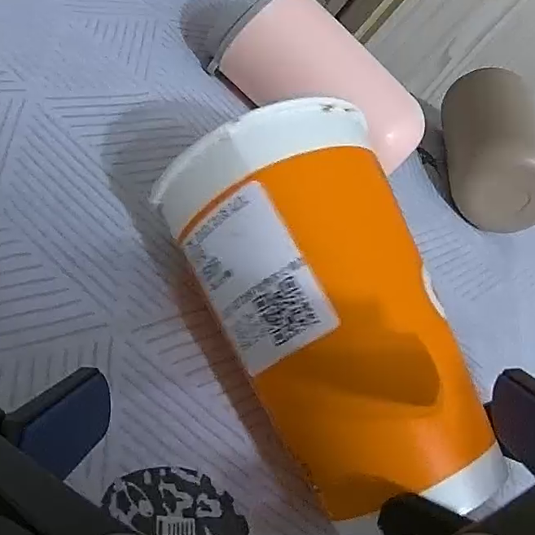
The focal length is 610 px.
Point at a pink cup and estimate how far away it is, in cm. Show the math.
Position in the image: (276, 43)
Opposite edges: (227, 9), (417, 145)
Size in the image = √((417 − 227)² + (145 − 9)²) = 234 px
True size ≈ 11.6 cm
Depth = focal length × true size ÷ size in the image = 610 × 11.6 ÷ 234 = 30.2 cm
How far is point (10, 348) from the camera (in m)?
0.167
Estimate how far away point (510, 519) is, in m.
0.063
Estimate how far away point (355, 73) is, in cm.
28.9
